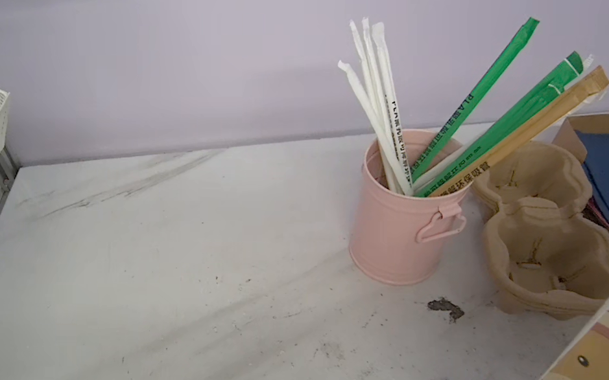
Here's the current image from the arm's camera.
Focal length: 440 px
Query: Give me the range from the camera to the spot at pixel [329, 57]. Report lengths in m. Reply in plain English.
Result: The depth of the spot at pixel [329, 57] is 0.613 metres.
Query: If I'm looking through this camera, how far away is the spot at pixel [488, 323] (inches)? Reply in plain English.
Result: The z-distance from the camera to the spot at pixel [488, 323] is 17.8 inches.
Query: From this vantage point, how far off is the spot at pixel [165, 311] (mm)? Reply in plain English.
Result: The spot at pixel [165, 311] has a depth from the camera of 433 millimetres.
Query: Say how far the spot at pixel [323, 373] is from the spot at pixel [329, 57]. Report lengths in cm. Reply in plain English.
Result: The 3D distance between the spot at pixel [323, 373] and the spot at pixel [329, 57] comes to 38.0 centimetres.
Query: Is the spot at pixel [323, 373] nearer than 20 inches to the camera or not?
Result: yes
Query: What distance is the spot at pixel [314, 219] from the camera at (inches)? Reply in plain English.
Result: Seen from the camera, the spot at pixel [314, 219] lies at a depth of 21.3 inches.
